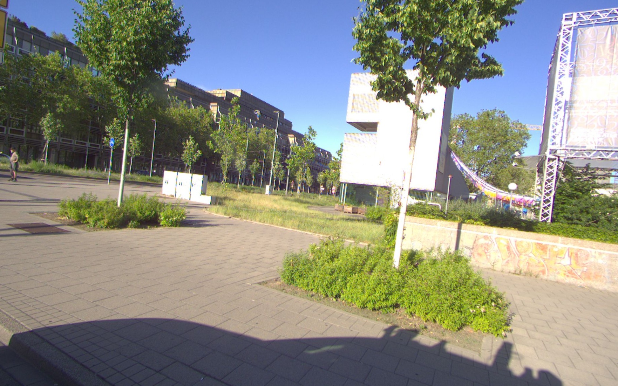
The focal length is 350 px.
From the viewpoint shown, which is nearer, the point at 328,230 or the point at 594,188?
the point at 328,230

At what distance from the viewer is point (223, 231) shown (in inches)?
346

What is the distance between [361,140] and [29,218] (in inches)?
1185

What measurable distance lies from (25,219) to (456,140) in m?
83.1

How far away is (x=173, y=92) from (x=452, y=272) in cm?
814

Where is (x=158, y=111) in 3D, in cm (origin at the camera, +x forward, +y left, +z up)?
(908, 394, 206)

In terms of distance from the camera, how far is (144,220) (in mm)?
8428

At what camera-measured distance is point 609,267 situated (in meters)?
6.93

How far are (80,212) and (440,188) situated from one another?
31934 mm

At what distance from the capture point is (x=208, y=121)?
7801cm

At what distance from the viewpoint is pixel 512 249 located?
778 centimetres

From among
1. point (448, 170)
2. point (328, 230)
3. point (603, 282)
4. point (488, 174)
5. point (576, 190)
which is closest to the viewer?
point (603, 282)

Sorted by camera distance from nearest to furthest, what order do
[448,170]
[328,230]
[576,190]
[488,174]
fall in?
[328,230] < [576,190] < [448,170] < [488,174]

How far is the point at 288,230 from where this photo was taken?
10.7 metres

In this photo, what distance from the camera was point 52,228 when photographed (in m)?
7.02

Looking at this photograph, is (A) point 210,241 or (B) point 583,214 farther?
(B) point 583,214

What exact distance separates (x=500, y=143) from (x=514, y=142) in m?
4.94

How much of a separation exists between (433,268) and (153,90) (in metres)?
7.84

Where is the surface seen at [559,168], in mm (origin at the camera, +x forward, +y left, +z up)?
(14421, -10409, 983)

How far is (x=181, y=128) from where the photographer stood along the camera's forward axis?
241ft

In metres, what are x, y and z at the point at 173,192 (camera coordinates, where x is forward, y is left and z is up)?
(19.88, 7.80, 0.04)

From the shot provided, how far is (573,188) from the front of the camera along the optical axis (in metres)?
14.1

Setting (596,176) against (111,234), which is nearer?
(111,234)
